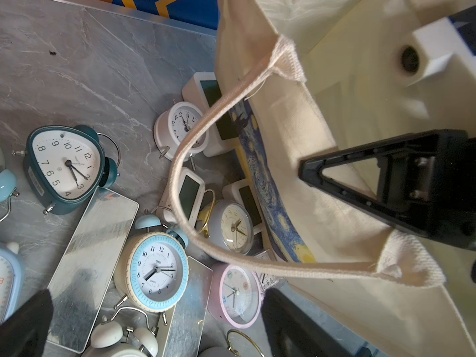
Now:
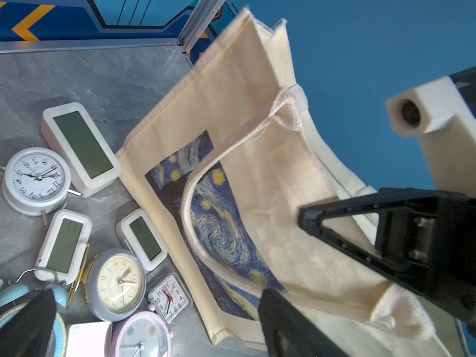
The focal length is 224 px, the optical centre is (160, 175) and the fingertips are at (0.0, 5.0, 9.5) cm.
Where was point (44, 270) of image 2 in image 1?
[170, 211]
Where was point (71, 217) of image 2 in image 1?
[191, 175]
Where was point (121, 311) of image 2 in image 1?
[232, 252]
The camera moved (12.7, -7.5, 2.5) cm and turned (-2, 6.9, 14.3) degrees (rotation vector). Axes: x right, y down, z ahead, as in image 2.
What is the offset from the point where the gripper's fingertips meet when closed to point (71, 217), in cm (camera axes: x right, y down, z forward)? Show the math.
Match in image 1: (191, 175)
Lens distortion: small
Without the rotation = (191, 175) rotated by (2, -6.9, -14.3) degrees = (162, 163)
Shift in x = 162 - 71 = 91 px
Pixels from centre = 162 - 160 = 2 px
Depth = (focal length × move right - pixels from centre × move ahead) / shift = (224 × 12.7 - 2 × 2.5) / 91 = (2844.8 - 5) / 91 = 2839.8 / 91 = 31.2 cm
Right of the camera ≈ -12.4 cm
Down from the camera ≈ 5.5 cm
From the fingertips = (right, down, depth) - fingertips = (-12.4, 5.5, 31.2) - (0.0, 5.0, 9.5) = (-12.4, 0.5, 21.7) cm
Between the fingers? no
